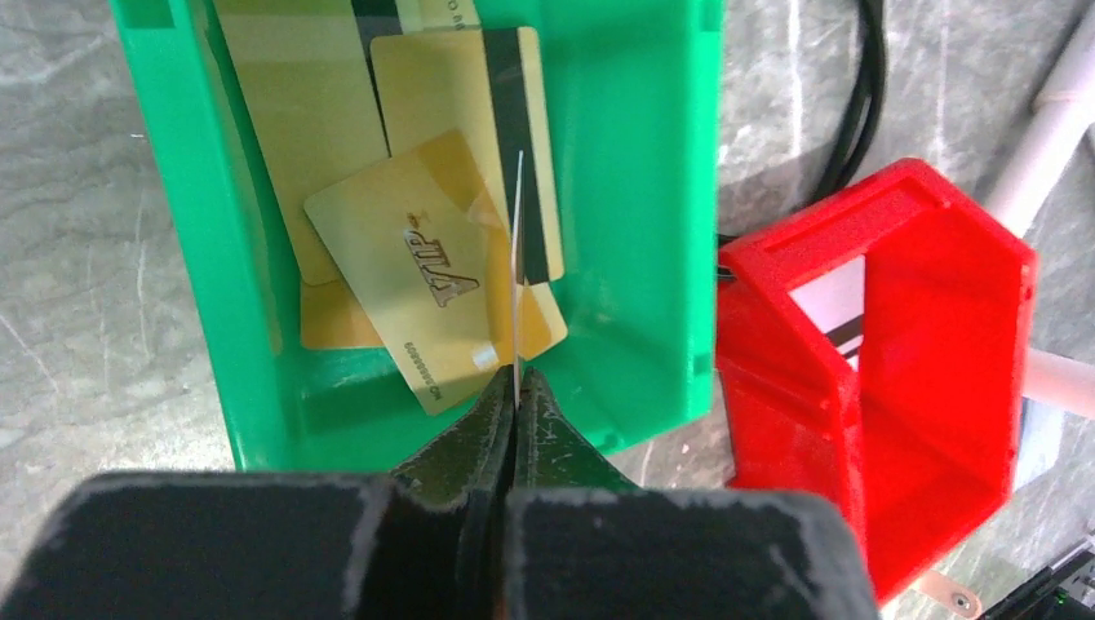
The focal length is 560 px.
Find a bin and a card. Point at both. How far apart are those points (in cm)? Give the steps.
Bin: at (320, 407), depth ≈ 18.6 cm
Card: at (408, 222), depth ≈ 17.4 cm
Offset in the image plane ≈ 6.8 cm
Depth offset = 18.6 − 17.4 = 1.2 cm
Total distance = √(offset in the image plane² + depth offset²) = √(6.8² + 1.2²) = 6.9 cm
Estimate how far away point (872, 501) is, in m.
0.289
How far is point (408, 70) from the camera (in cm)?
16.3
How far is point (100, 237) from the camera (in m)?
0.151
